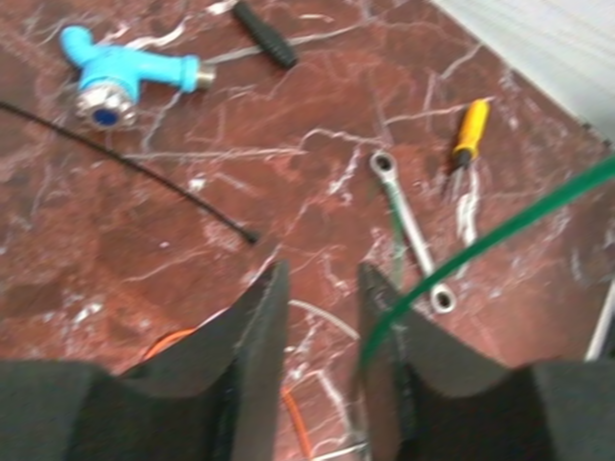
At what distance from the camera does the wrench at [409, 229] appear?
41.4 centimeters
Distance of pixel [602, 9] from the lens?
53.0 centimeters
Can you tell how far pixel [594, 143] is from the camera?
54.6 centimeters
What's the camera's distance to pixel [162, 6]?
43.7 centimeters
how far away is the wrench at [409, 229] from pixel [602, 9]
33.9 centimeters
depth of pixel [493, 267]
43.0 centimeters
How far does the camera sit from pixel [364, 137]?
44.7 centimeters
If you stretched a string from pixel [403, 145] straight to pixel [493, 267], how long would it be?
12.6 centimeters
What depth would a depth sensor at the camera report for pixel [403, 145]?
45.7 centimeters
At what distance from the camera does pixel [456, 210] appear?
44.4 centimeters
